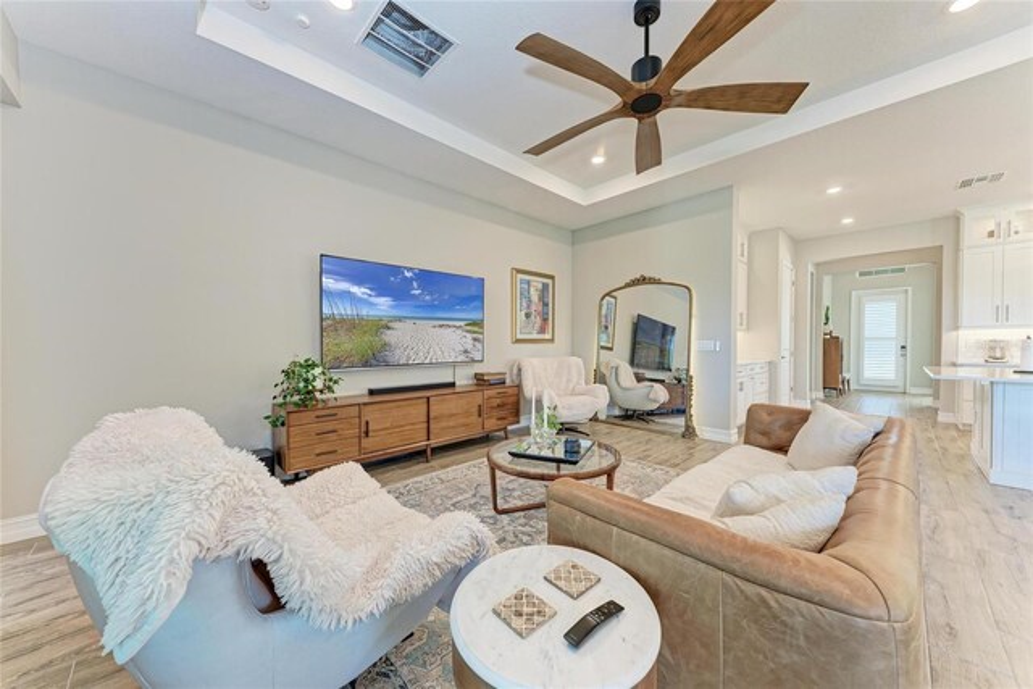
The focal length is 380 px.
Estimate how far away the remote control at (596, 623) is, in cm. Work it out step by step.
Edges: (567, 643), (617, 602)
Physical size across the line of sight: about 14.3 cm
Size in the image = sqrt((617 - 567)^2 + (643 - 602)^2) = 65 px
Distance from the camera = focal length * physical size / size in the image = 380 * 14.3 / 65 = 83.6 cm
